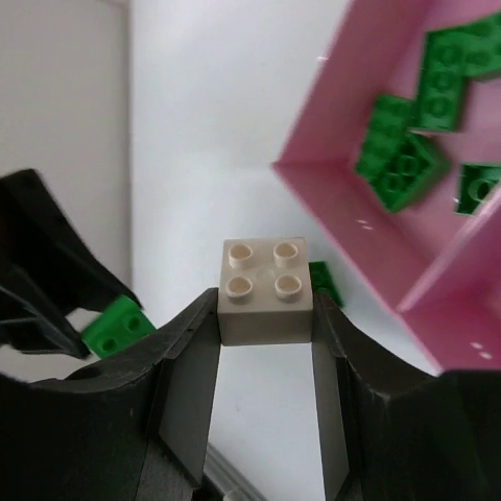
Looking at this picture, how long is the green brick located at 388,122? 2.5 inches, roughly.
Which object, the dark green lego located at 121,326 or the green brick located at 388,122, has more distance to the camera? I think the green brick.
